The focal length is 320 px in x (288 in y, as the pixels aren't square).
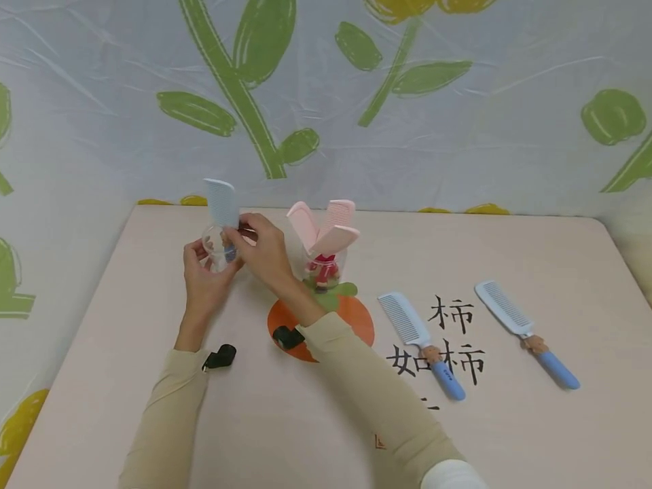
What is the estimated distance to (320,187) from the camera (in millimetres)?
630

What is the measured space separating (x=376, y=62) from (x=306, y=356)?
1.434 ft

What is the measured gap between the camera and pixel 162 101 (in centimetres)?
45.4

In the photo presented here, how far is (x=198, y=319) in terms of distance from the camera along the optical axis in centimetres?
46.6

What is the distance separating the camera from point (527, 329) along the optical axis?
1.838 feet

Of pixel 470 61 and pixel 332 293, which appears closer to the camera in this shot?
pixel 470 61

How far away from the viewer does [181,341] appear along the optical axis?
0.445m

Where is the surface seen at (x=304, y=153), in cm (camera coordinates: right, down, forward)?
(-3.8, -17.3, 55.1)

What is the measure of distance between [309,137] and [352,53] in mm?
150

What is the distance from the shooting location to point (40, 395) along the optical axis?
468 mm

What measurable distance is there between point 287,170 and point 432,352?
422 mm

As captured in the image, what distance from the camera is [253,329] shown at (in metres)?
0.557

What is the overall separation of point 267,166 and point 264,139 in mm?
67

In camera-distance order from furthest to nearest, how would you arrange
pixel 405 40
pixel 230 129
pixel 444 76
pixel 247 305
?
pixel 247 305
pixel 230 129
pixel 444 76
pixel 405 40

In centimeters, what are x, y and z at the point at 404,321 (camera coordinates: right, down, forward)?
(13.3, 14.4, 56.0)

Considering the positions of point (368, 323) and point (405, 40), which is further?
point (368, 323)

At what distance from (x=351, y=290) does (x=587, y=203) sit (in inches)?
19.42

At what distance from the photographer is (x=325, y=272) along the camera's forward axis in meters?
0.569

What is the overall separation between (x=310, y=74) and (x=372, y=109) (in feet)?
0.359

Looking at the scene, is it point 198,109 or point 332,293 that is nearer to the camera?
point 198,109

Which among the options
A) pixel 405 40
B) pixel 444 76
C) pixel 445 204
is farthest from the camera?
pixel 445 204

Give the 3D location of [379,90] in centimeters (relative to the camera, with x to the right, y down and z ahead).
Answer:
(7.3, -23.5, 45.1)

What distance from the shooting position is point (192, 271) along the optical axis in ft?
1.640
